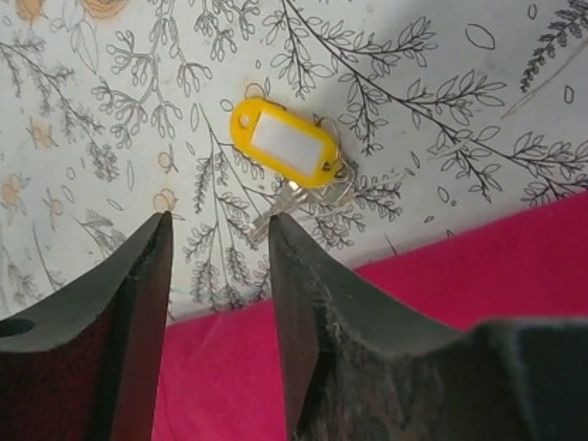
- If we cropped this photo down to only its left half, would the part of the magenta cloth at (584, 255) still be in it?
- no
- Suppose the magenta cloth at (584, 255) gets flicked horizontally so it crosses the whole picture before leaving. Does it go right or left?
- left
